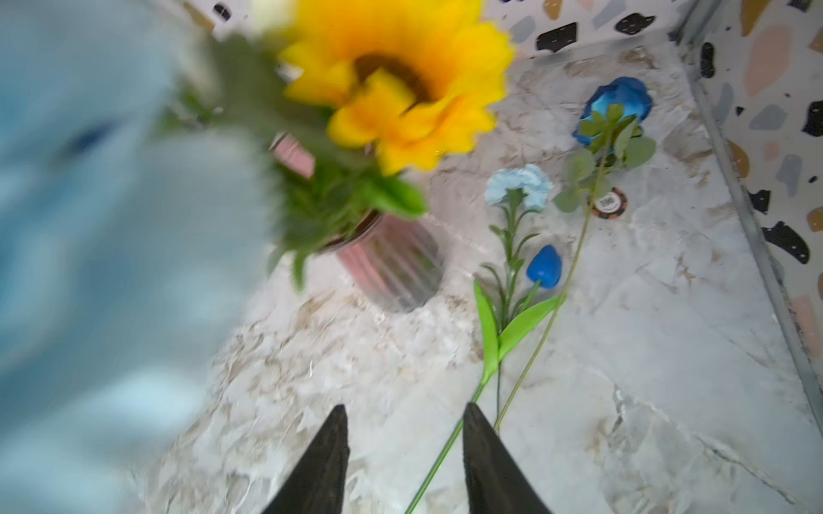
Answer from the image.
1. Is the green stem at column 450, row 441 inside 0.41 m of the manipulator's finger tips?
a: Yes b: No
a
2. Is the broad leaf at column 484, row 306 inside 0.2 m of the manipulator's finger tips?
a: Yes b: No
b
3. Is the vase inside 0.3 m of the manipulator's finger tips?
a: No b: Yes
b
4. Is the yellow sunflower inside 0.3 m of the manipulator's finger tips?
a: No b: Yes
b
